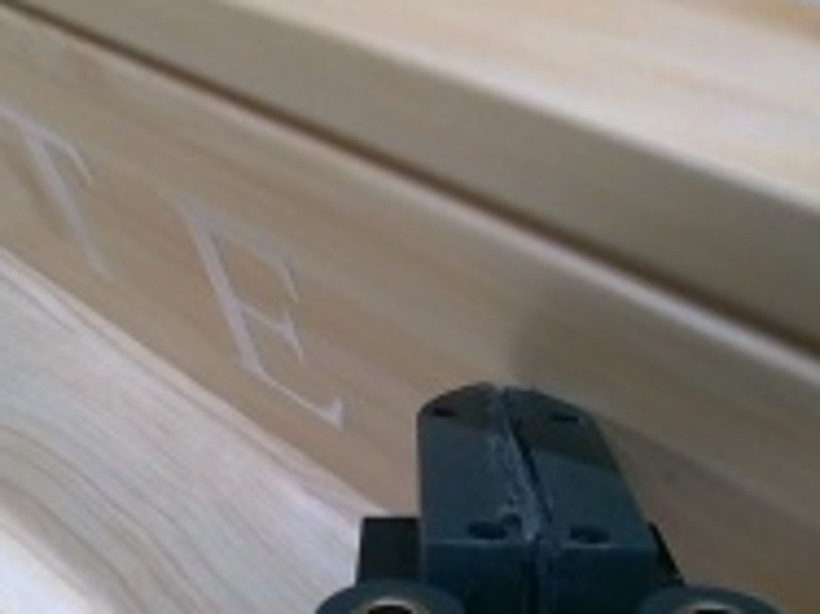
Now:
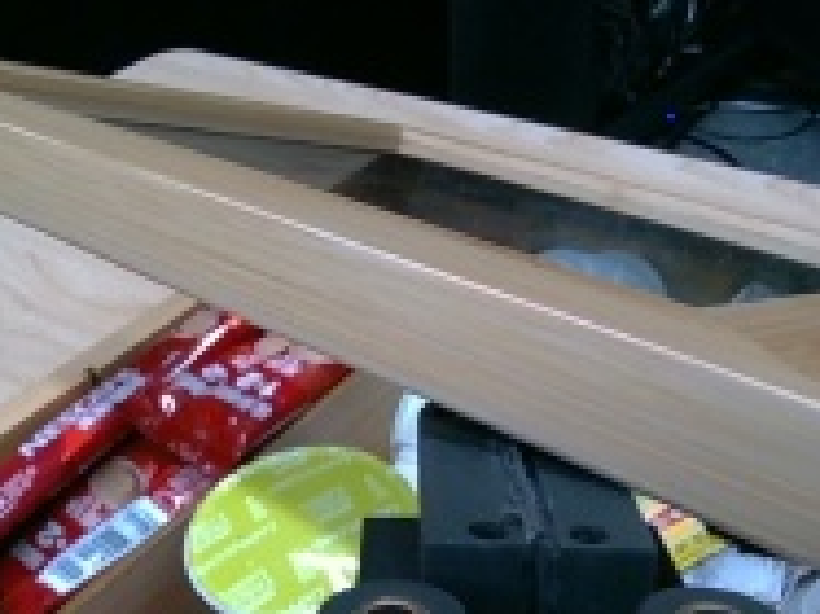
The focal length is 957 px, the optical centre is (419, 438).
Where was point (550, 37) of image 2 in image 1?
out of view
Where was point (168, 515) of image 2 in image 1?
out of view
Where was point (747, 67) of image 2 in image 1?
out of view
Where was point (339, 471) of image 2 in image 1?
out of view
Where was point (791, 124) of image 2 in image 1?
out of view
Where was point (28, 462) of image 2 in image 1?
out of view
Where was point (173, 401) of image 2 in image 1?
out of view
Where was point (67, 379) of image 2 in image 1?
out of view
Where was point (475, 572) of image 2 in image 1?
on the gripper
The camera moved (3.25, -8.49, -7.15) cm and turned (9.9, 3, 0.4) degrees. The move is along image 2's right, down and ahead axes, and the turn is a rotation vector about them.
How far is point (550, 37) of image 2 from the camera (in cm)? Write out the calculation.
Match in image 1: out of view, so can't triangulate
Depth by eye ≈ 153.5 cm
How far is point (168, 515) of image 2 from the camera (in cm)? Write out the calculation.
Match in image 1: out of view, so can't triangulate
Depth by eye ≈ 23.4 cm
